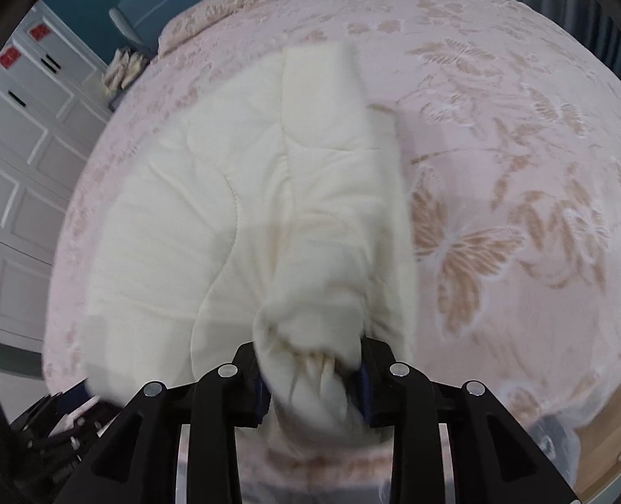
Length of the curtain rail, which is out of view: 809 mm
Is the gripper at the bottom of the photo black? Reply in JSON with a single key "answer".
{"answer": "yes"}
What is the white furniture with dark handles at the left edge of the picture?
White paneled cabinets
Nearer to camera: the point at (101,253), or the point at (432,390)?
point at (432,390)
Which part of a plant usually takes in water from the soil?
The roots
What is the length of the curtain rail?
809 mm
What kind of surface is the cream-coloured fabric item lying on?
It is lying on a pale pink surface covered with a butterfly and floral pattern.
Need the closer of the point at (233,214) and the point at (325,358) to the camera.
point at (325,358)
